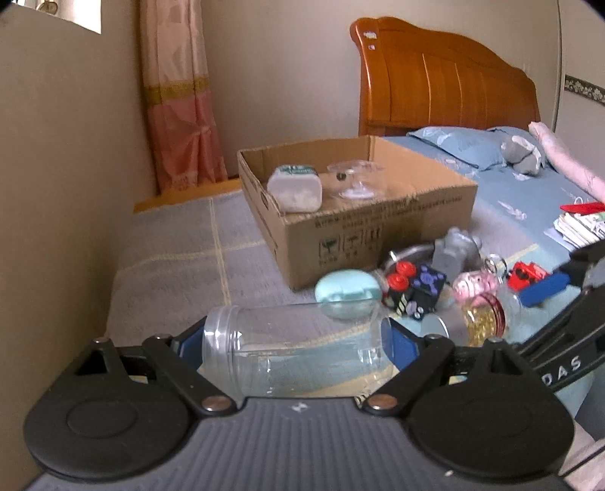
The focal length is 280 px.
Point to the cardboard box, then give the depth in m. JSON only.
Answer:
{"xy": [378, 227], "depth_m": 0.253}

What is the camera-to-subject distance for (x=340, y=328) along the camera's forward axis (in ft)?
0.423

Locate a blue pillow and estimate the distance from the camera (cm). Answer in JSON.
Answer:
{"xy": [465, 147], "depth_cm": 94.2}

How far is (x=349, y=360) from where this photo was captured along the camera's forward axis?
0.120m

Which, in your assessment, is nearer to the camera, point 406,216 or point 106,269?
point 406,216

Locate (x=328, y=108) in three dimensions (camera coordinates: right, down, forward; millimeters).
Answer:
(141, -692, 1219)

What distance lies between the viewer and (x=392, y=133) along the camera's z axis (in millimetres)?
1183

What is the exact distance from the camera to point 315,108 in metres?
1.201

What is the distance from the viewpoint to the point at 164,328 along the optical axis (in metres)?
0.222

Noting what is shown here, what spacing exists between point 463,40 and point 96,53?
1.759 m

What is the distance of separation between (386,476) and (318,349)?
0.087 metres

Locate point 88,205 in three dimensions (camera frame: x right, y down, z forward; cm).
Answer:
(-31.7, -7.3, 33.5)

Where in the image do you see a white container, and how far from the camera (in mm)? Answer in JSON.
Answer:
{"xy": [295, 189], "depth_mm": 324}

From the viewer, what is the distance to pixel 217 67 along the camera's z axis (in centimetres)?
95.7

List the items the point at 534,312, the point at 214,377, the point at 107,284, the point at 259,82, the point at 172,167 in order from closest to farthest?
the point at 214,377 < the point at 534,312 < the point at 107,284 < the point at 172,167 < the point at 259,82

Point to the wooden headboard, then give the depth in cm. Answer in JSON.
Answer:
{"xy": [446, 79], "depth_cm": 112.9}

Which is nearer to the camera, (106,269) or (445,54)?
(106,269)

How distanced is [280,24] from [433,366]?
4.366ft

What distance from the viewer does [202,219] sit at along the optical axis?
0.368m

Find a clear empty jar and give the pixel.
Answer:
(295,363)

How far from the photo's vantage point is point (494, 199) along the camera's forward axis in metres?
0.690

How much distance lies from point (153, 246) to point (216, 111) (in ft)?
3.190
